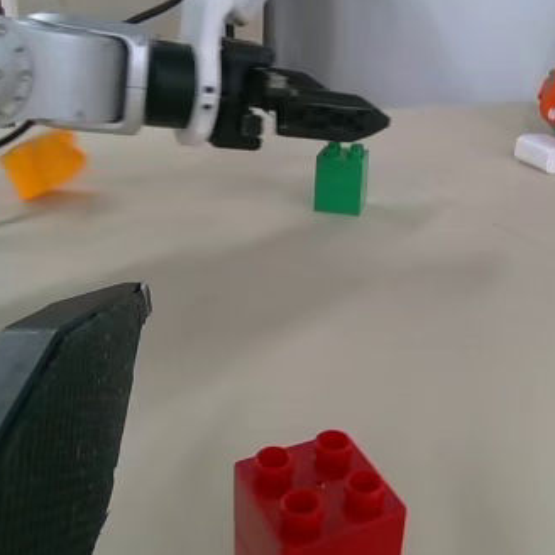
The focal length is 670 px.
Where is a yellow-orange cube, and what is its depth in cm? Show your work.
Pixel: (41, 163)
Edges: (10, 181), (81, 148)
Apparent size = sqrt((81 - 10)^2 + (181 - 148)^2) = 78 px
Physical size ≈ 4.8 cm
Depth = focal length * physical size / apparent size = 670 * 4.8 / 78 = 41.2 cm
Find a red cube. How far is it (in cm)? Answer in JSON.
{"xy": [318, 537], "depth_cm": 14.5}
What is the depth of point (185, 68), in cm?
35.4
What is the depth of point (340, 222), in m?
0.43
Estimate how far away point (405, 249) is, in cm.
39.7
